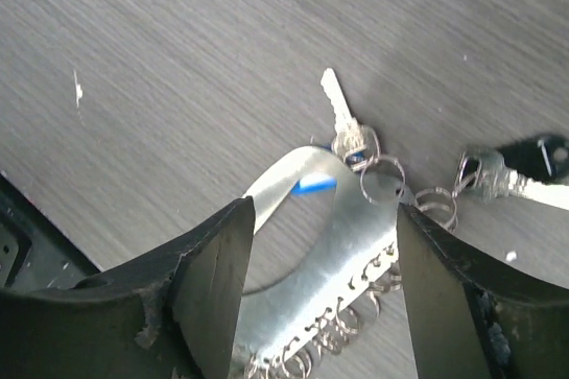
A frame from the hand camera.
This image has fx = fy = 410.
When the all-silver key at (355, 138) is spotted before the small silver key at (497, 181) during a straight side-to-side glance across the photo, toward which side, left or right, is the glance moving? right
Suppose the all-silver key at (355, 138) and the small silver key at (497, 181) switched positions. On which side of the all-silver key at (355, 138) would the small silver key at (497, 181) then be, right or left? left
